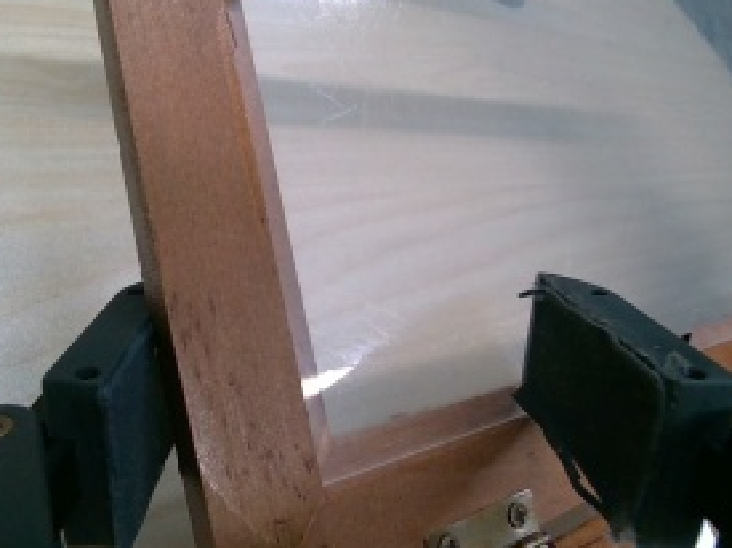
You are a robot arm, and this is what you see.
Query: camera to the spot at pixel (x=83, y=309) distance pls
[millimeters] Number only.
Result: 125
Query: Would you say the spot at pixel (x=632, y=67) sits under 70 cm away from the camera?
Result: Yes
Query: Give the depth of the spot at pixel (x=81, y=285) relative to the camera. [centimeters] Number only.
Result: 12.7
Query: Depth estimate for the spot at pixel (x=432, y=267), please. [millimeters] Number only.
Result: 192
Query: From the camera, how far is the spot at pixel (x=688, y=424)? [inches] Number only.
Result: 2.7
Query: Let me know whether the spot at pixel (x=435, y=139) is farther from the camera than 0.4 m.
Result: No
